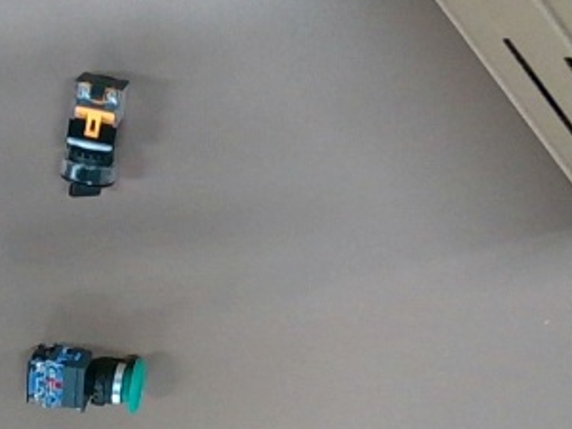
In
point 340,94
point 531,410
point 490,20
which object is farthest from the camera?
point 531,410

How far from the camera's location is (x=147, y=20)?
0.454 m

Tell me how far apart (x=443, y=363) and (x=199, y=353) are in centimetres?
17.7

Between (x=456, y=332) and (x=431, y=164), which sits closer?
(x=431, y=164)

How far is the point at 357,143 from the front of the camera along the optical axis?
488mm

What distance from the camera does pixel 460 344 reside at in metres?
0.539

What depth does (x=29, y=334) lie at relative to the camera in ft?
1.678

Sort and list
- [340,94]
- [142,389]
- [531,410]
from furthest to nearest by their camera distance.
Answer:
[531,410]
[142,389]
[340,94]

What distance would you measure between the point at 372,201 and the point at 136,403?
0.703ft

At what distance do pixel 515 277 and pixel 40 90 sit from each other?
0.345 metres

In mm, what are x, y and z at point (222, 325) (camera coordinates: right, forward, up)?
(-46, 521, -78)

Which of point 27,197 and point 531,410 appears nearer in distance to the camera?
point 27,197

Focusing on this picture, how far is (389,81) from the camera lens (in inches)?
18.81

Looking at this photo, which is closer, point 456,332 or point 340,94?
point 340,94

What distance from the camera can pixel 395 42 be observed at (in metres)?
0.470

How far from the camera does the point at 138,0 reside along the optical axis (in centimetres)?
45.0

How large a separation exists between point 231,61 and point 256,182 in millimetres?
80

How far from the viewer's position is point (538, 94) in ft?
1.373

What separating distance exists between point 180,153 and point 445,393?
0.263 metres

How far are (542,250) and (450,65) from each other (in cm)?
14.6

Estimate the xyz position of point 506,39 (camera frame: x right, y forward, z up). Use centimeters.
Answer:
(11.4, 39.2, 9.1)

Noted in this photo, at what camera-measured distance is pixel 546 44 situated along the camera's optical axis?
1.123 feet

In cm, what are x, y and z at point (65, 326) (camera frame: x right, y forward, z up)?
(-15.6, 51.2, -8.0)
